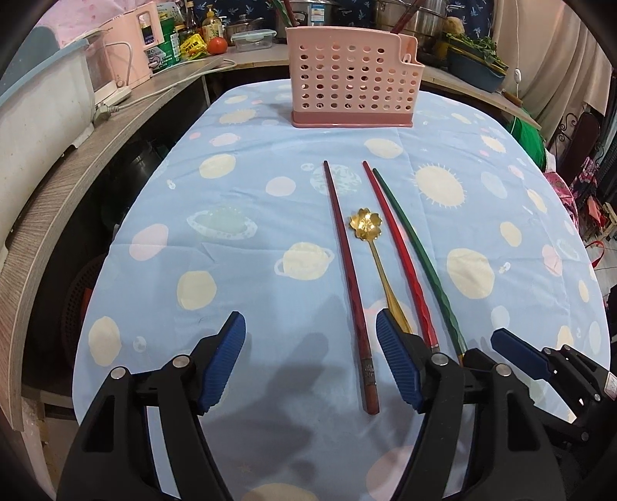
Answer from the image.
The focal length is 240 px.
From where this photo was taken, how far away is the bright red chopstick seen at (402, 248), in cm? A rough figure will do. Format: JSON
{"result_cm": 19}
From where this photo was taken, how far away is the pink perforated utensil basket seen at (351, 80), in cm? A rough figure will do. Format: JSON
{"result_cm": 24}
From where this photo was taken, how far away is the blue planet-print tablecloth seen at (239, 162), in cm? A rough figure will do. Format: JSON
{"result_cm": 25}
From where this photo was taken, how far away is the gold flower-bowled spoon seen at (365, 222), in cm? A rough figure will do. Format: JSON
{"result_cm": 19}
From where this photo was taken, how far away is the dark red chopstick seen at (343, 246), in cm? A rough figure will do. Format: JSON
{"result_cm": 19}
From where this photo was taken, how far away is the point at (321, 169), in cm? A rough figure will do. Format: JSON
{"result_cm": 24}
